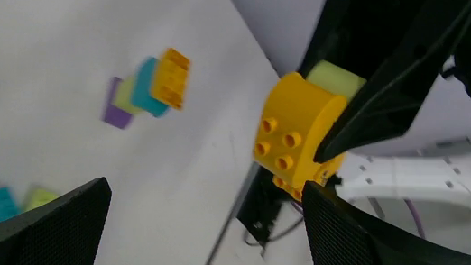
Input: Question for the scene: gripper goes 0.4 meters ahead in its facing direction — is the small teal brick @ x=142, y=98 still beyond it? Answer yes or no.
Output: no
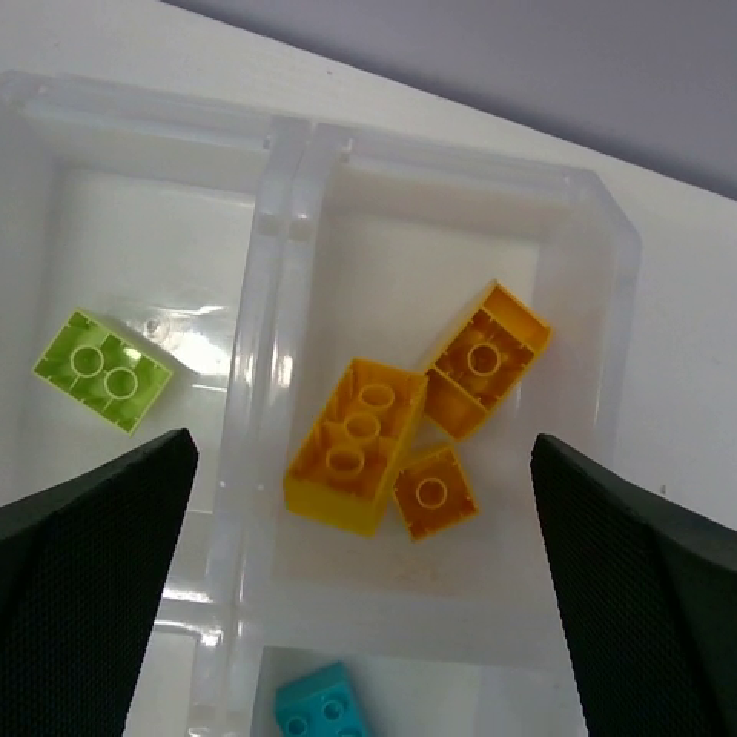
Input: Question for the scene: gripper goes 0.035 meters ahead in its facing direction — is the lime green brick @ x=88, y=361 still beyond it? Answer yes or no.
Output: yes
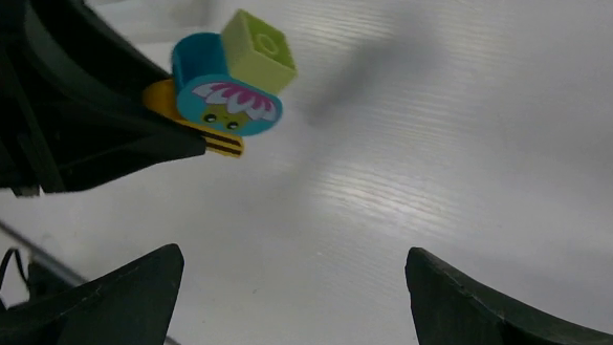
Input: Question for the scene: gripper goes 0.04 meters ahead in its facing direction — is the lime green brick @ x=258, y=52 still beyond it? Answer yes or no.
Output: yes
